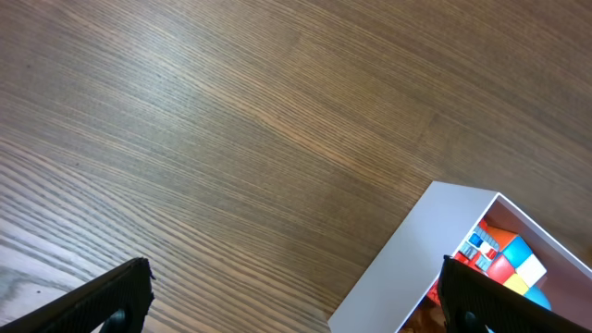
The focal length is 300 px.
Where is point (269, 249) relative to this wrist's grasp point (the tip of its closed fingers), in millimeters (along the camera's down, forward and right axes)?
(50, 211, -26)

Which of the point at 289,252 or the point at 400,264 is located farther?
the point at 289,252

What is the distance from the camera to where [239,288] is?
0.30 metres

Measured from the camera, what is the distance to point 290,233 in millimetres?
308

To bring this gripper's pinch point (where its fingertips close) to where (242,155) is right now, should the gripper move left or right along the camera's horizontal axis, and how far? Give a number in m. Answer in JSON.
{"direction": "left", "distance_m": 0.052}

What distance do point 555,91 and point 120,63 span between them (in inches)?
18.26

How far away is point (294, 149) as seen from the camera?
0.30m

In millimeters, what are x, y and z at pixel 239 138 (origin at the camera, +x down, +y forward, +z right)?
(-29, 297, -57)

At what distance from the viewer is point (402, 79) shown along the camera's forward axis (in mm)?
315

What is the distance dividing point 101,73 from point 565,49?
0.49m

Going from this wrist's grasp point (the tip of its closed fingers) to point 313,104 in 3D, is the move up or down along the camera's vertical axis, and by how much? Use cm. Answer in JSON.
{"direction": "up", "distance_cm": 9.7}

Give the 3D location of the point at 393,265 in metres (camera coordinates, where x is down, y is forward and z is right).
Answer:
(0.095, 0.289, 0.094)

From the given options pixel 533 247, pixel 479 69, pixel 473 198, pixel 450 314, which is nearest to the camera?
pixel 450 314

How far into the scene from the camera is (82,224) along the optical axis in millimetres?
284

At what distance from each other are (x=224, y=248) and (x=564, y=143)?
0.40 meters

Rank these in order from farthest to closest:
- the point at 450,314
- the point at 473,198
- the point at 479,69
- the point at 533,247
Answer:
the point at 479,69 → the point at 533,247 → the point at 473,198 → the point at 450,314

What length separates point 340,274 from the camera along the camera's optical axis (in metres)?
0.32

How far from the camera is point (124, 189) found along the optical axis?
0.29 metres

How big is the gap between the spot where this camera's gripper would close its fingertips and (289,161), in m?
0.21

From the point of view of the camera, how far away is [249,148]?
0.30m

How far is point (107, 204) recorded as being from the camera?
0.937 feet

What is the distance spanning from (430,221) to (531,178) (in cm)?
15.5

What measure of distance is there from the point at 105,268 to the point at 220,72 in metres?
0.22

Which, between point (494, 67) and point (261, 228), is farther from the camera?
point (494, 67)

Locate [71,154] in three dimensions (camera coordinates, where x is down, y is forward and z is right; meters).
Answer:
(-0.012, 0.280, -0.211)

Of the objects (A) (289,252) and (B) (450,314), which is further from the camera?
(A) (289,252)

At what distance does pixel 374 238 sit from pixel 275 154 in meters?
0.14
